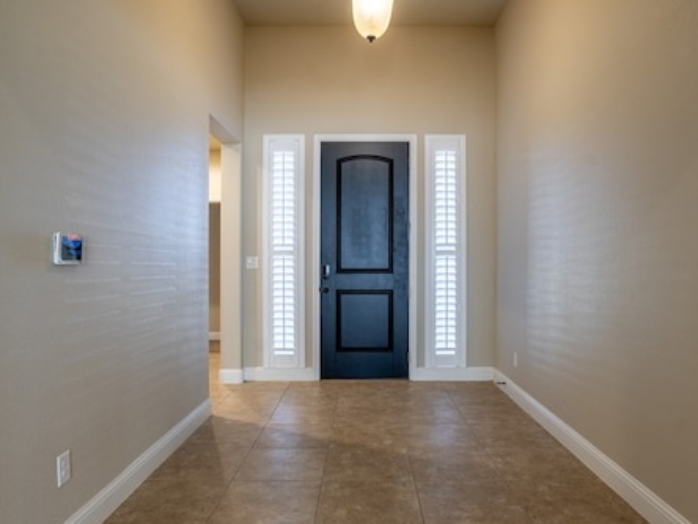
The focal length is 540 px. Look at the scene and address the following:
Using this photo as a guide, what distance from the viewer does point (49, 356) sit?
195 cm

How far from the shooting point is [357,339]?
4929 mm

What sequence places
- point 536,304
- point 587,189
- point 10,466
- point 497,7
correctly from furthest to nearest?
point 497,7 → point 536,304 → point 587,189 → point 10,466

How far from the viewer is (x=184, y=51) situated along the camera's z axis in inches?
135

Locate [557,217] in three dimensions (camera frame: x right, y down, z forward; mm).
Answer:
(1306, -273, 3280)

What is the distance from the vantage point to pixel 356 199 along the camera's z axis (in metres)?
4.94

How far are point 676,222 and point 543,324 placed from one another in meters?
1.65

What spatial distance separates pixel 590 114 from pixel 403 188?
7.41 ft

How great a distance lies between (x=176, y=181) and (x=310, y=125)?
1944 millimetres

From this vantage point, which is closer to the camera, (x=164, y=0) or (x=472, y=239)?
(x=164, y=0)

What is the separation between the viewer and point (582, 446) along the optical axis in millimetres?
2768

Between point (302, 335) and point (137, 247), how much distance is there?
2.37 meters

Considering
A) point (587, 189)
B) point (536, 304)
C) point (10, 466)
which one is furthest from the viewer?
point (536, 304)

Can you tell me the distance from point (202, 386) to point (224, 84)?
2.32 meters

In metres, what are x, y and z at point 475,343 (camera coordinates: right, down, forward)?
(1.17, 0.75, 4.83)

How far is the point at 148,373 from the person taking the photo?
2.83m

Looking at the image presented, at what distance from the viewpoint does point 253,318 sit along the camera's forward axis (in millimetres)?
4917

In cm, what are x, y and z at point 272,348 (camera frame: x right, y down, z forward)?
(-68, 79, 490)

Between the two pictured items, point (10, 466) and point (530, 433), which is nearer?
point (10, 466)

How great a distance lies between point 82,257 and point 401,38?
3.72 m

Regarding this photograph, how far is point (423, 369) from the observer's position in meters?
4.85

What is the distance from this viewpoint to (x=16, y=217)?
1800 mm

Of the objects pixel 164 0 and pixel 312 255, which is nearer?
pixel 164 0
